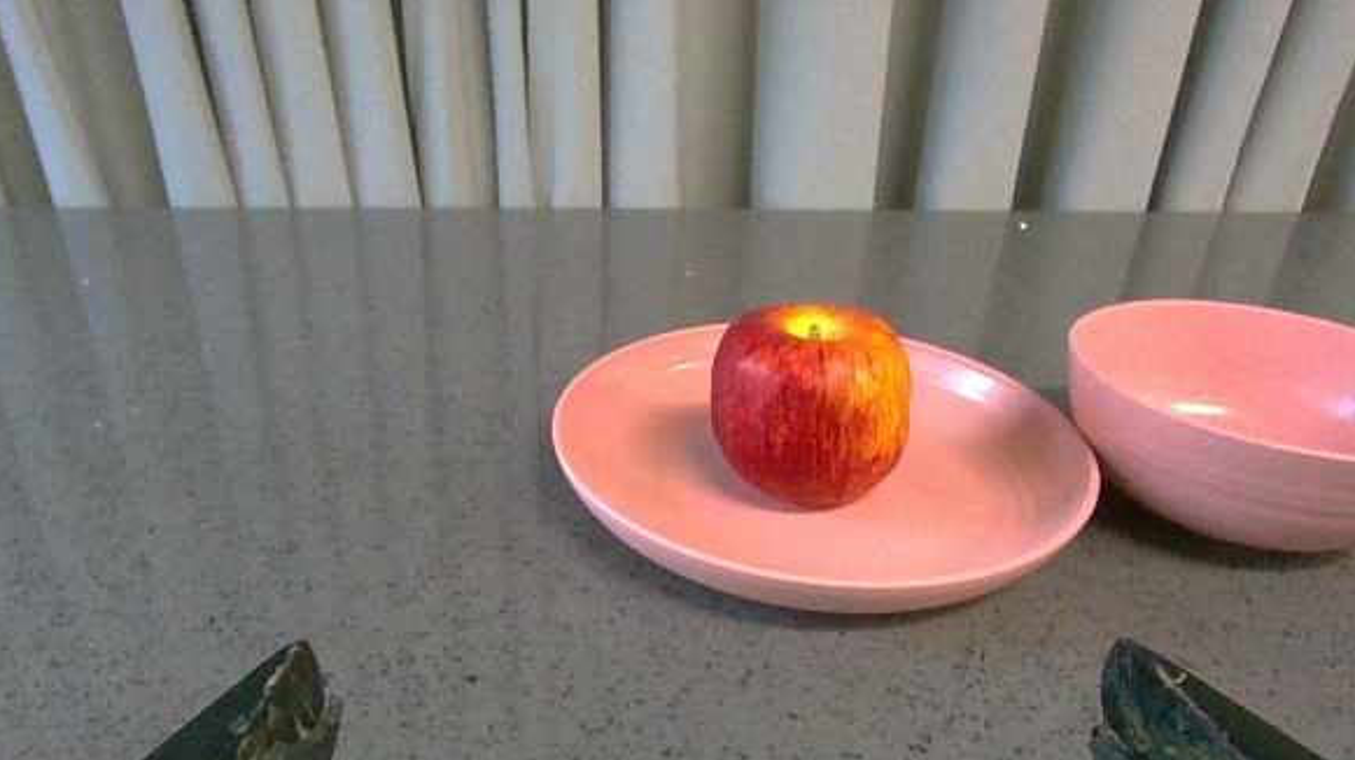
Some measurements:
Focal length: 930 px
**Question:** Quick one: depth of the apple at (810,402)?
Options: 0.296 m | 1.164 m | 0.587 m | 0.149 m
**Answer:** 0.296 m

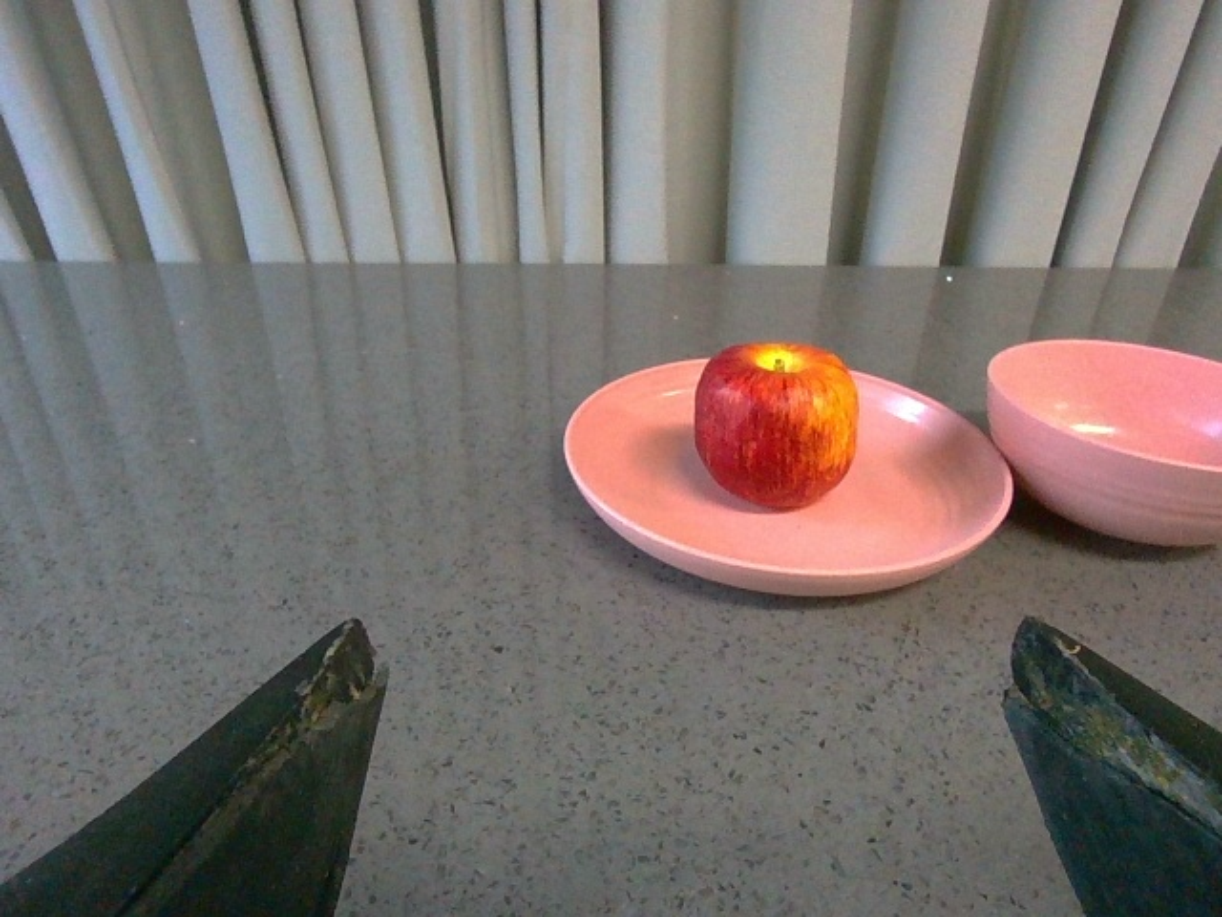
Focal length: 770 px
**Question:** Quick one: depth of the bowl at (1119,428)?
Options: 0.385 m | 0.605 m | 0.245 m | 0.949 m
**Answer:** 0.385 m

